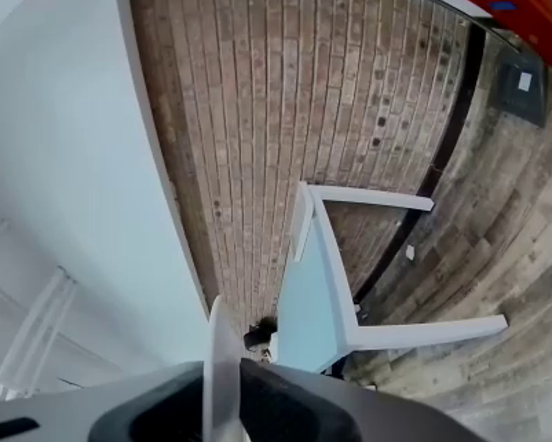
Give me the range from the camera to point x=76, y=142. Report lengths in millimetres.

Around 705 millimetres.

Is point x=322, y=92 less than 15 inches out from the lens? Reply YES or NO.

NO.

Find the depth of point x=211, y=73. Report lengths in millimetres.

Around 761 millimetres.

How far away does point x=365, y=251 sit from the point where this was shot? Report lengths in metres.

Maybe 1.408 metres.

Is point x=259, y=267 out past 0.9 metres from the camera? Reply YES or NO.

YES.

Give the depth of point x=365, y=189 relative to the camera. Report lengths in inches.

About 44.2 inches from the camera.

